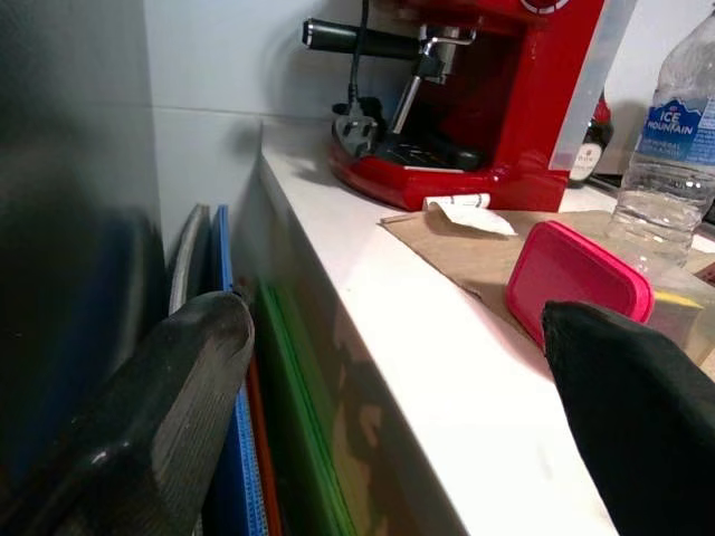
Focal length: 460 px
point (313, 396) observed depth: 36.1 cm
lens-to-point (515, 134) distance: 47.0 cm
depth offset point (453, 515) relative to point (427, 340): -10.2 cm
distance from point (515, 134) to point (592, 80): 10.0 cm
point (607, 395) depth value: 7.8 cm
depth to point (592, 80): 47.0 cm
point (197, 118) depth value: 56.8 cm
